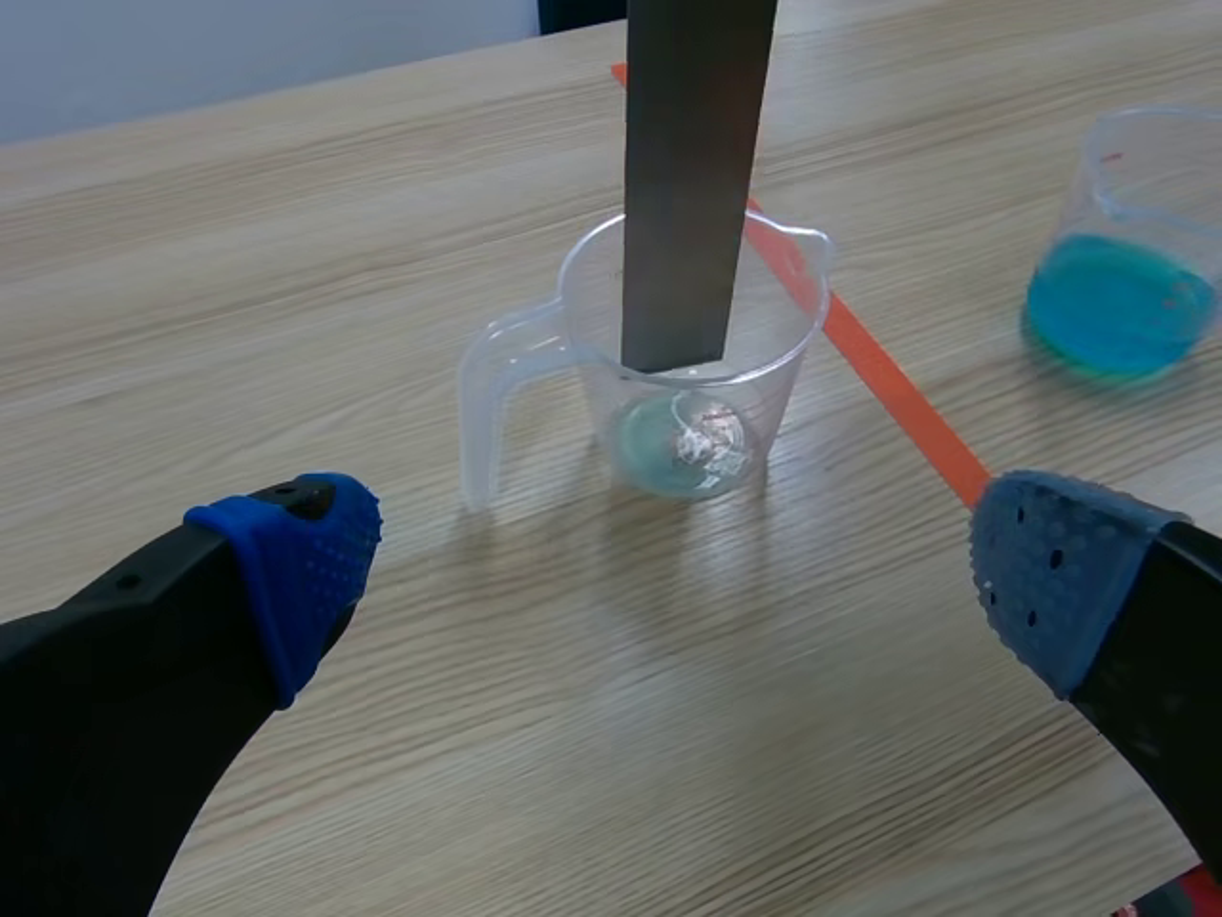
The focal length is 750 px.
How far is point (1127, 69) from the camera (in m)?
0.498
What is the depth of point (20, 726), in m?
0.058
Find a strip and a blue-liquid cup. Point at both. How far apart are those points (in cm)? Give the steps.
Strip: at (898, 392), depth ~ 34.0 cm
Blue-liquid cup: at (1121, 295), depth ~ 31.0 cm
Gap in the image plane ~ 9.1 cm
Depth gap = 34.0 - 31.0 = 3.0 cm
Straight-line distance = sqrt(gap in the image plane**2 + depth gap**2) = sqrt(9.1**2 + 3.0**2) = 9.6 cm
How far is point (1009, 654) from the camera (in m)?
0.270
